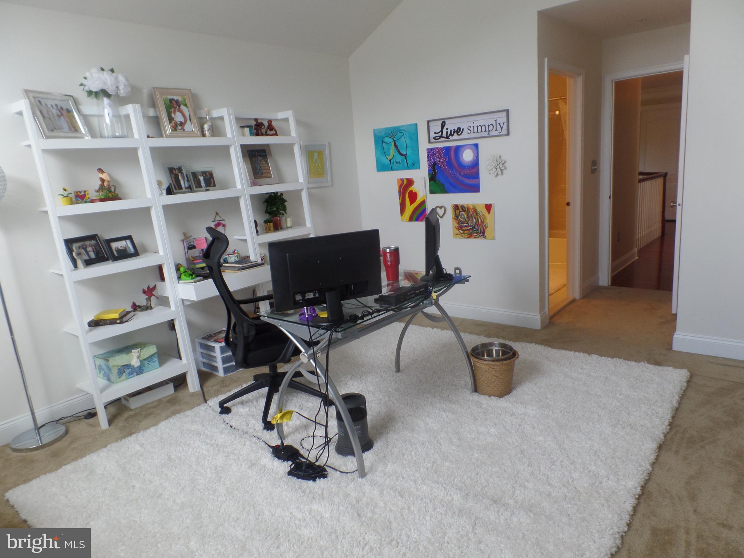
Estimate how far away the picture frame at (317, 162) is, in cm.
458.5
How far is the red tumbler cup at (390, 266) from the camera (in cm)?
298.2
